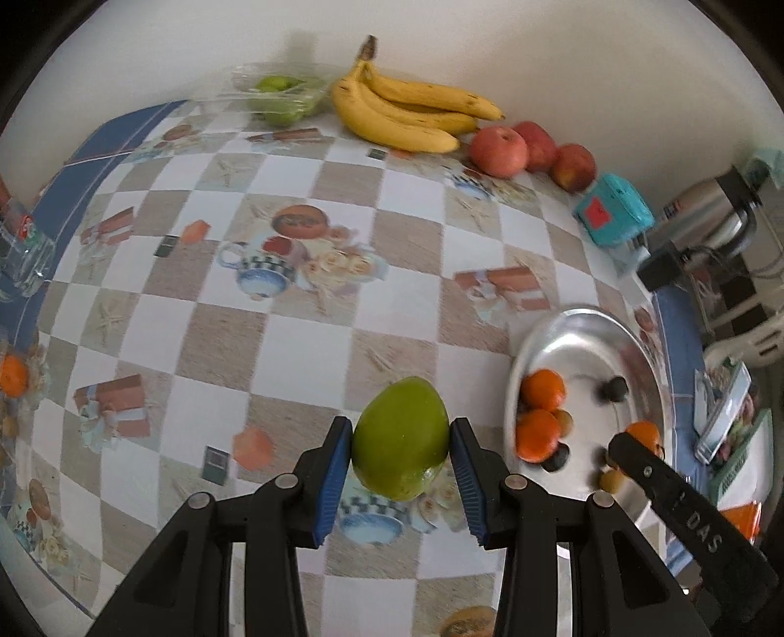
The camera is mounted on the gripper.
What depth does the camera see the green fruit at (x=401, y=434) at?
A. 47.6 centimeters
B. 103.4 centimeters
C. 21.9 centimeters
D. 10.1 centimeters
D
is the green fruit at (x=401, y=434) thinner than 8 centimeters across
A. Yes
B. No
A
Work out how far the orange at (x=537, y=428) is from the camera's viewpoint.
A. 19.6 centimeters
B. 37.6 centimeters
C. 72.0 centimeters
A
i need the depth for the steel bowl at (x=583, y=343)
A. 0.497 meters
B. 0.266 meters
B
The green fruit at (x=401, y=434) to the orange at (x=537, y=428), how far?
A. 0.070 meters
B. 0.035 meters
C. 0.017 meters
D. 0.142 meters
D
